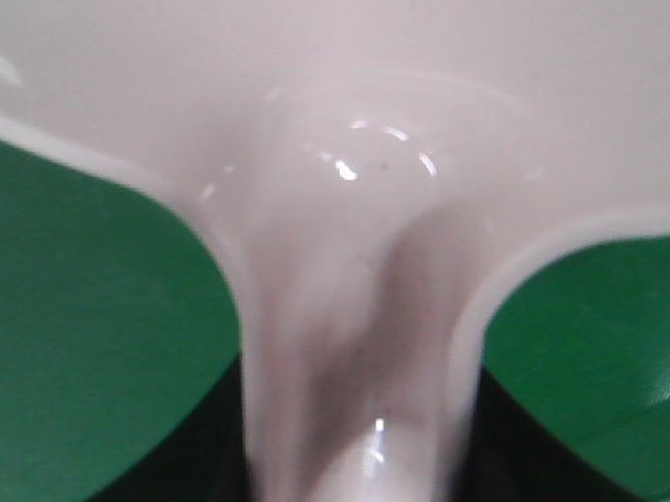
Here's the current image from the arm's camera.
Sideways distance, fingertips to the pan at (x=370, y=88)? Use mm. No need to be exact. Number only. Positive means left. -4
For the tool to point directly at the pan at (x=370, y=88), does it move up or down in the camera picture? up
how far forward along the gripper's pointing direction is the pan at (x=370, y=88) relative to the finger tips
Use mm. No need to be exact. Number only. 17
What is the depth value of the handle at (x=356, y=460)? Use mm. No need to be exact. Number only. 96
